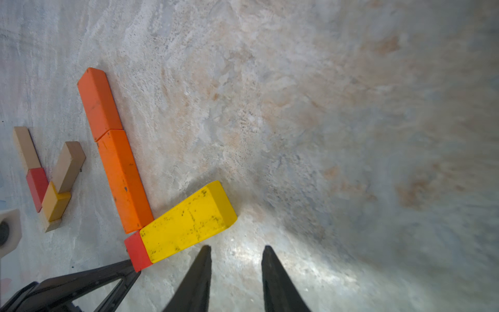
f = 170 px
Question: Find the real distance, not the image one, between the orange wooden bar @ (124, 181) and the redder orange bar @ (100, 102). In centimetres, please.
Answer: 7 centimetres

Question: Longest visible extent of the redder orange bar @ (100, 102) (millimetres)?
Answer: 60 millimetres

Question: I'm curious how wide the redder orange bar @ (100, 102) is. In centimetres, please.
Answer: 3 centimetres

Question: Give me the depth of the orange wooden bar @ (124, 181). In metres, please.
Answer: 0.16 metres

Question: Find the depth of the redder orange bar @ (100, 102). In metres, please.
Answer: 0.16 metres

